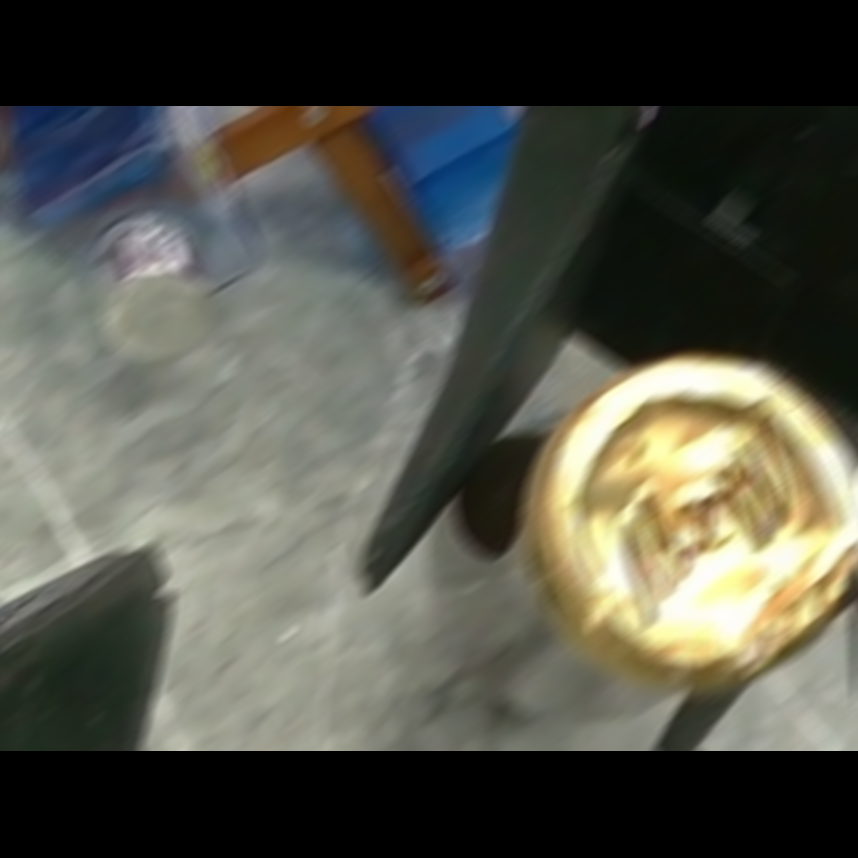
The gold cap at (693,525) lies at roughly 4.1 in from the camera.
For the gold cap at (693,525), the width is 1.2 in.
